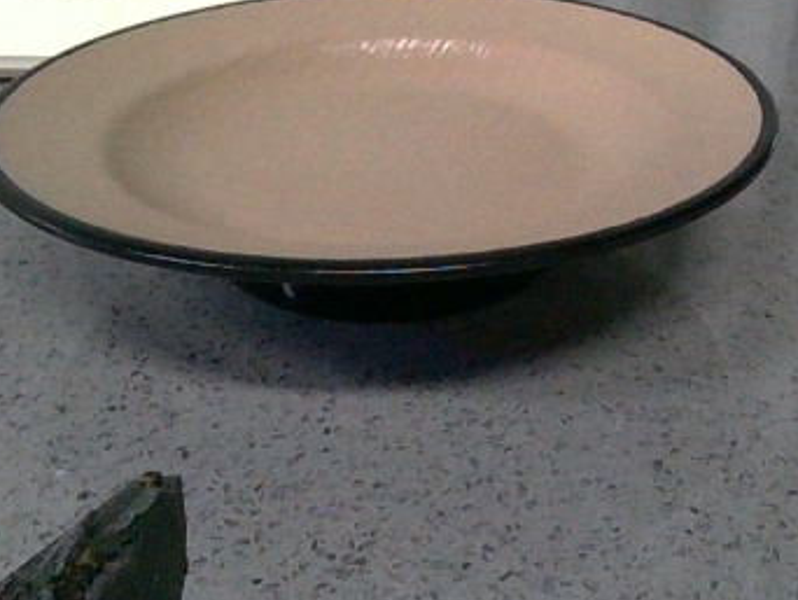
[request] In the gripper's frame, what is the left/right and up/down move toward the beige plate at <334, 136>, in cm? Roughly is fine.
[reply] left by 5 centimetres; down by 4 centimetres
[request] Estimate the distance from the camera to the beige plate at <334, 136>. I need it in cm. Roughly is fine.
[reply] approximately 32 centimetres
